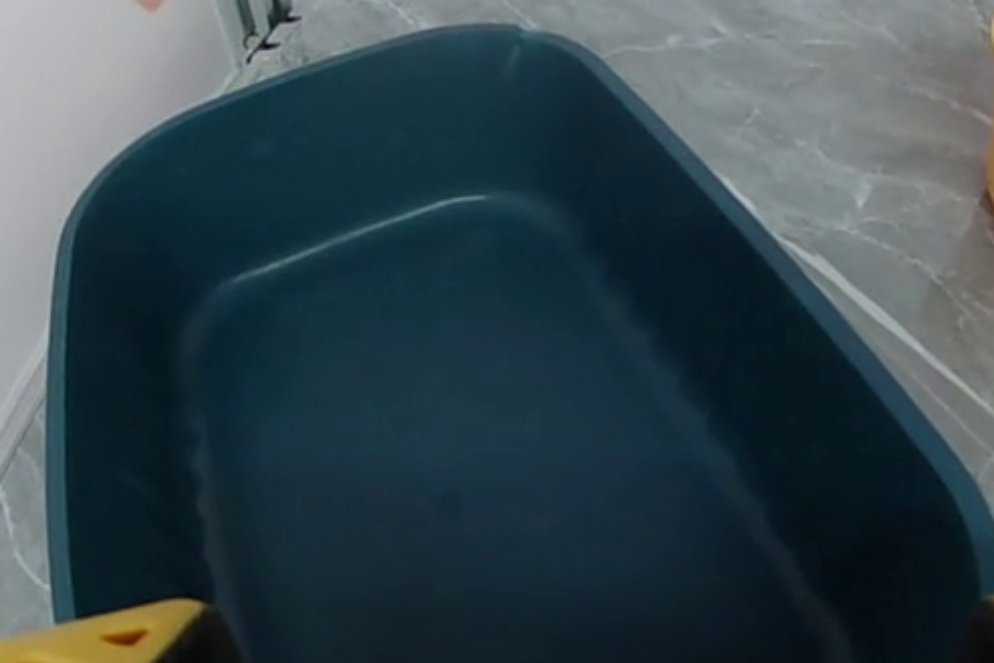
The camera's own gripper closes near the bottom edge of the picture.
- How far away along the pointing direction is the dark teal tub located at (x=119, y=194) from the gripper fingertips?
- Around 0.147 m
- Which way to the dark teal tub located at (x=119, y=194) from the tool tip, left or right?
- Left
